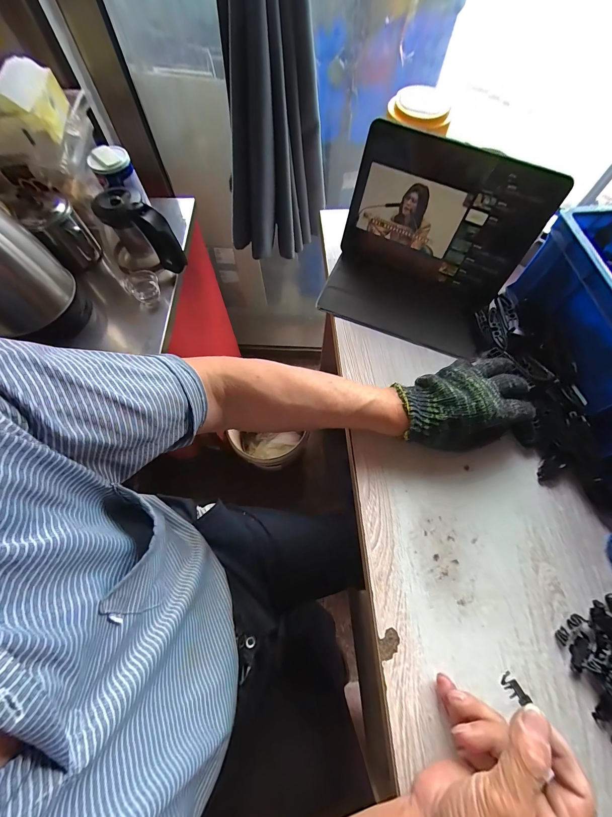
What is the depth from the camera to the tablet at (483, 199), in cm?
42.6
